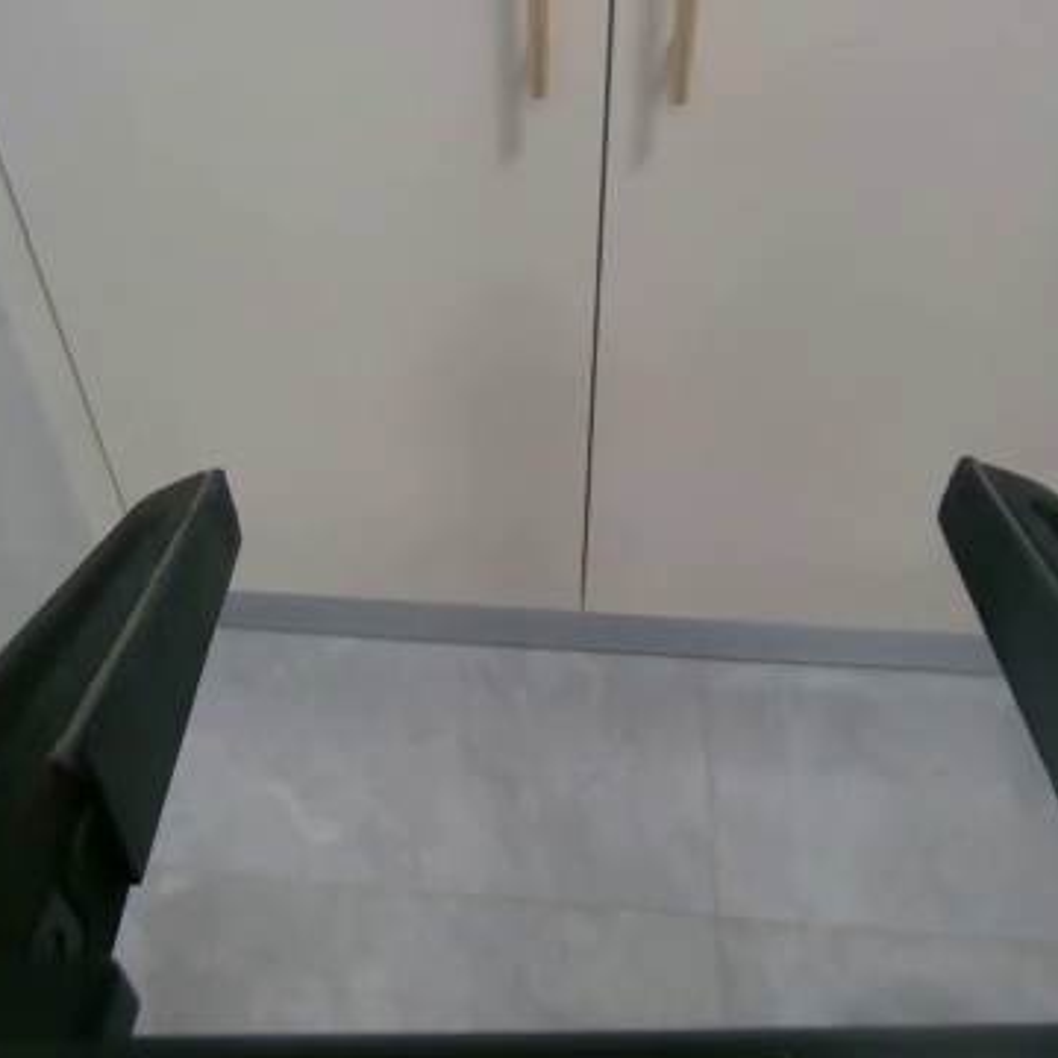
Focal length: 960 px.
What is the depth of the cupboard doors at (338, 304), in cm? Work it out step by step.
Physical size ≈ 39.7 cm
Opposite edges: (54, 304), (592, 304)
Size in the image = 592 - 54 = 538 px
Distance = focal length · physical size / size in the image = 960 · 39.7 / 538 = 70.8 cm
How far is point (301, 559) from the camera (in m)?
0.877
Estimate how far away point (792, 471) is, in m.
0.764
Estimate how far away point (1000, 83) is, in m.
0.554
